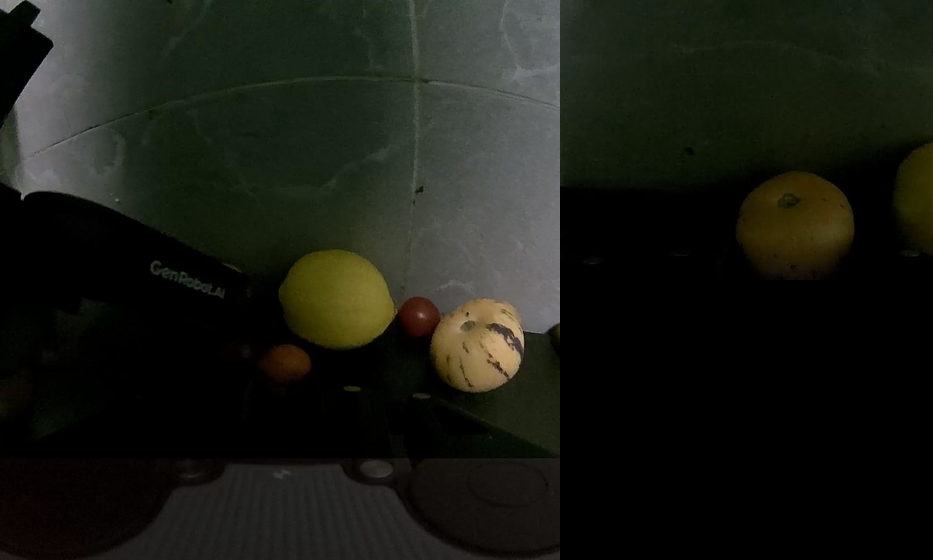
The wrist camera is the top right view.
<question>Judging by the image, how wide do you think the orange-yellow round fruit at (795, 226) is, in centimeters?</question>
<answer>4.0 centimeters</answer>
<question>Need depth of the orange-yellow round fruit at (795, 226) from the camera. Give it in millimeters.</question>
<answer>125 millimeters</answer>
